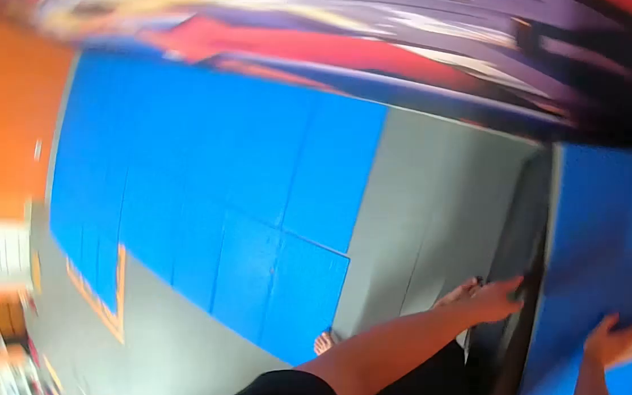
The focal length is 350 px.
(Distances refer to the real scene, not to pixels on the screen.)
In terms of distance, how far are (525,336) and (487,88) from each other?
0.59 metres

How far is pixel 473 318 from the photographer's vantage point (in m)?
0.47

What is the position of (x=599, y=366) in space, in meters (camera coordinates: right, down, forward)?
(0.496, 0.342, 0.432)

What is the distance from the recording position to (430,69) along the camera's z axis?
896 mm

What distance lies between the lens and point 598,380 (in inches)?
16.19

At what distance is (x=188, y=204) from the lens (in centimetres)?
186.5

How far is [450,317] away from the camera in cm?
44.8

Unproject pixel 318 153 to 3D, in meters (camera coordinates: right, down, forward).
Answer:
(0.011, -0.182, 1.460)

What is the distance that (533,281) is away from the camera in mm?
574

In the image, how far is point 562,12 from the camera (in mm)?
302

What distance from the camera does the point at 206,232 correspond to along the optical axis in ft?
5.90

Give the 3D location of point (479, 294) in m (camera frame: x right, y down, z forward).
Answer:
(0.250, 0.160, 0.492)

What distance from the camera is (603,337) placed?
46.0 centimetres
